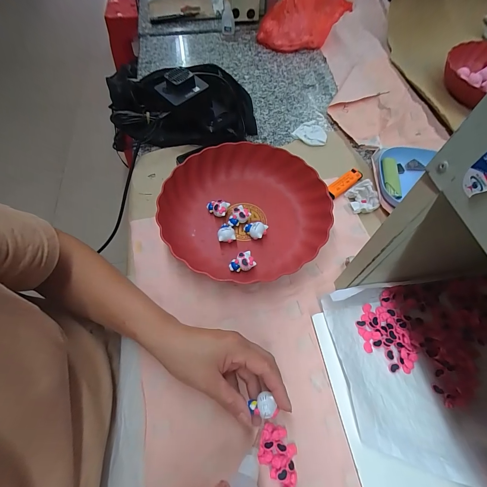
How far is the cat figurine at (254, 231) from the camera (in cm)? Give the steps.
Opposite edges: (245, 224), (264, 234)
Physical span ≈ 3.2 cm
Apparent span = √((264 − 245)² + (234 − 224)²) = 21 px
Focal length ≈ 270 px
Distance = focal length × physical span ÷ apparent span = 270 × 3.2 ÷ 21 = 41.1 cm
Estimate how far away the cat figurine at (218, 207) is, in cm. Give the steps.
Opposite edges: (206, 206), (230, 206)
Physical span ≈ 3.7 cm
Apparent span = 230 − 206 = 24 px
Distance = focal length × physical span ÷ apparent span = 270 × 3.7 ÷ 24 = 41.6 cm
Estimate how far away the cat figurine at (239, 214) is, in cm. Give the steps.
Opposite edges: (245, 207), (232, 226)
Physical span ≈ 3.6 cm
Apparent span = √((245 − 232)² + (226 − 207)²) = 23 px
Distance = focal length × physical span ÷ apparent span = 270 × 3.6 ÷ 23 = 42.3 cm
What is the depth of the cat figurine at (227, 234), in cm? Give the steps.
Opposite edges: (226, 223), (226, 242)
Physical span ≈ 2.8 cm
Apparent span = 242 − 223 = 19 px
Distance = focal length × physical span ÷ apparent span = 270 × 2.8 ÷ 19 = 39.8 cm
